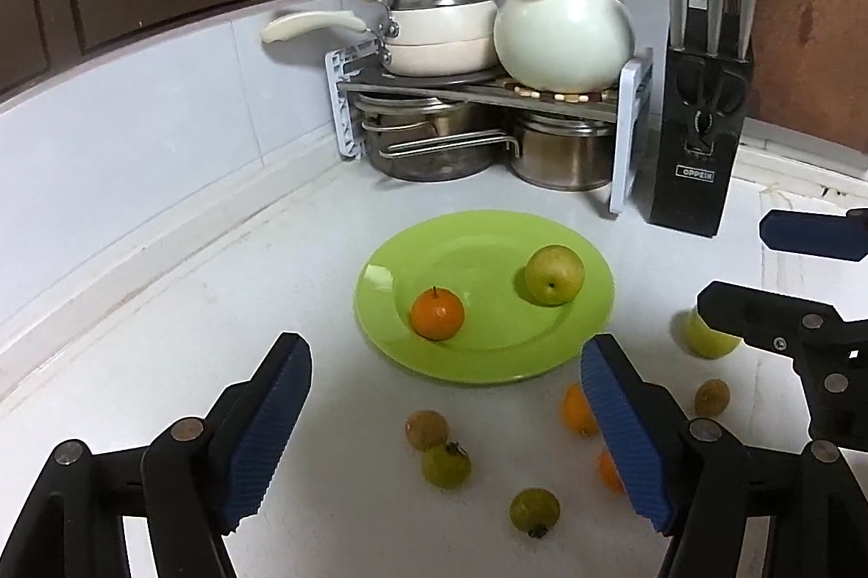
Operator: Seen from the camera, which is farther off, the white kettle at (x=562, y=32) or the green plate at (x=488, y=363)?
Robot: the white kettle
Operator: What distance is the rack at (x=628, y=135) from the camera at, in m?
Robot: approx. 0.411 meters
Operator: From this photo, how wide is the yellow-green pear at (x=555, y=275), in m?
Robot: approx. 0.050 meters
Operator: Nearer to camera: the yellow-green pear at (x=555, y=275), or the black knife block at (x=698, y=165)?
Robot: the yellow-green pear
